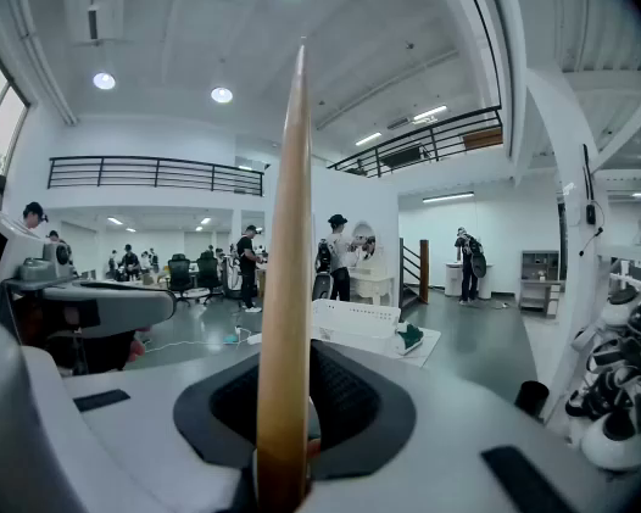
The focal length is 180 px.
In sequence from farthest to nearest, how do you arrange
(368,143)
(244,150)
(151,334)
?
(368,143) → (244,150) → (151,334)

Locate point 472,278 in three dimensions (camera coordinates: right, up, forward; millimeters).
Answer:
(3091, -459, 3231)

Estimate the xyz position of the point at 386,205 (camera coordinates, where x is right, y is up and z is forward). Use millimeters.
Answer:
(964, 728, 2551)

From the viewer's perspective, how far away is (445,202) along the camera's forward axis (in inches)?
158.46

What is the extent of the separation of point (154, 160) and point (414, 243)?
7041mm

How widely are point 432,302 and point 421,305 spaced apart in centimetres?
32.8

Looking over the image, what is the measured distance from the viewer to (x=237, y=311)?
326.0 centimetres

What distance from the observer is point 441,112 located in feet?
15.239

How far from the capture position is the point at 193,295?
12.485 feet

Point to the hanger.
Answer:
(286, 296)

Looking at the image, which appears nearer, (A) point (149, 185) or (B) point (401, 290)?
(B) point (401, 290)

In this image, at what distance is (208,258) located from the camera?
12.334ft

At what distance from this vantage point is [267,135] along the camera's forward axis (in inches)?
203.12

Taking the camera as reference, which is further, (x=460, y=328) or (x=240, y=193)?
(x=240, y=193)

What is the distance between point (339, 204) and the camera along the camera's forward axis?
3116mm

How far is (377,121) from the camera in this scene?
5.790 metres

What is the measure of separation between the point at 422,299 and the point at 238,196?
5110 mm

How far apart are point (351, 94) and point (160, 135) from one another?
5.632 meters
